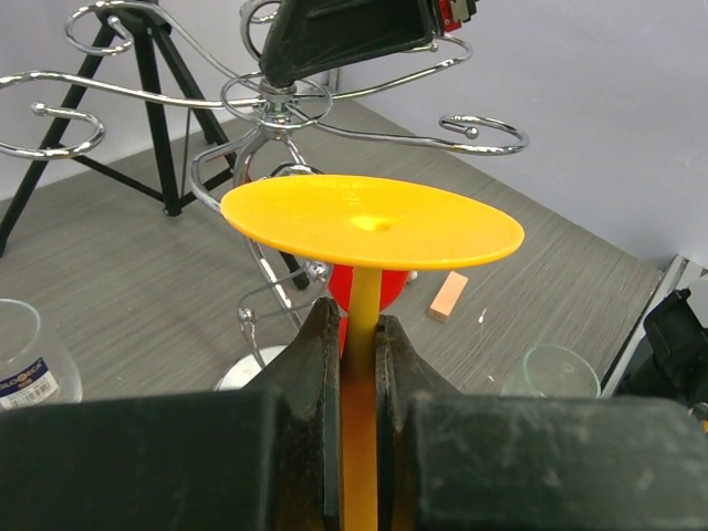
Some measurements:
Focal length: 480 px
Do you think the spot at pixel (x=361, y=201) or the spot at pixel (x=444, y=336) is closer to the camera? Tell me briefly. Going with the spot at pixel (x=361, y=201).
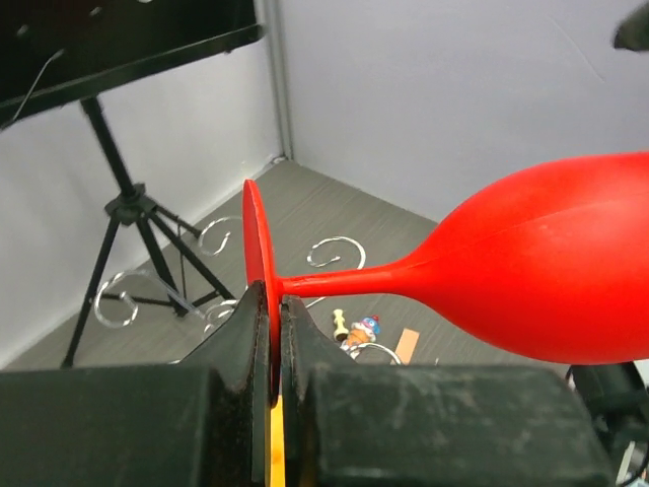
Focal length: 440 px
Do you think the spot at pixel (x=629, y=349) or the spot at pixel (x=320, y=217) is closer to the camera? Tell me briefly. Going with the spot at pixel (x=629, y=349).
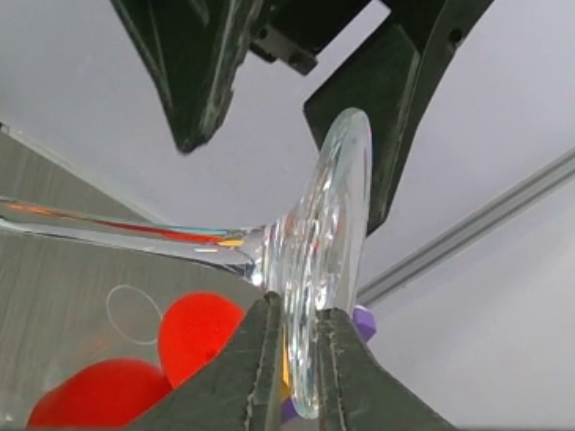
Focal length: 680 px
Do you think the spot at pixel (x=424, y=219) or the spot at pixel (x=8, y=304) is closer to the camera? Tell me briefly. Going with the spot at pixel (x=8, y=304).
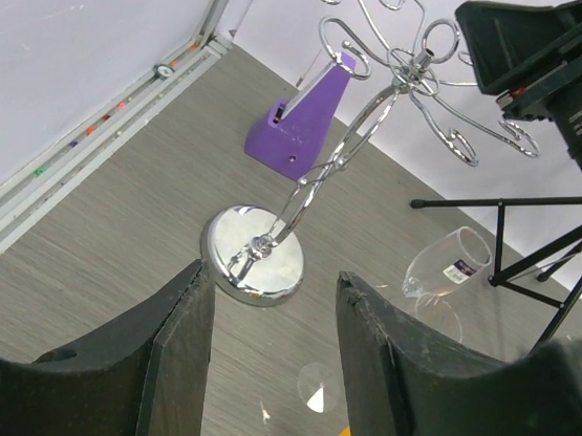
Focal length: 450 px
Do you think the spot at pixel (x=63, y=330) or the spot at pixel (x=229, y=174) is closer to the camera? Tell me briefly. Going with the spot at pixel (x=63, y=330).
